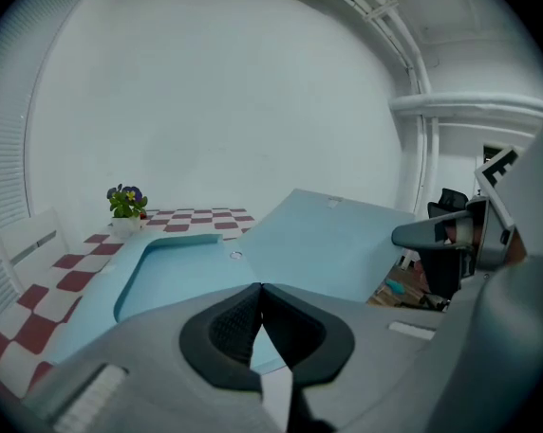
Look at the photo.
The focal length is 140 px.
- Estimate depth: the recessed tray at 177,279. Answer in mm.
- 218 millimetres
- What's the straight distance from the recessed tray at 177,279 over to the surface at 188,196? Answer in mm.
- 541 millimetres
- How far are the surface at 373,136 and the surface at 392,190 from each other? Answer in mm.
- 855 millimetres
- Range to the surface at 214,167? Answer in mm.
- 663 millimetres
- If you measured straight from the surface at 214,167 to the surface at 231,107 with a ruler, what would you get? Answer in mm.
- 324 millimetres
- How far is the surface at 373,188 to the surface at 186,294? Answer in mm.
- 1712 millimetres
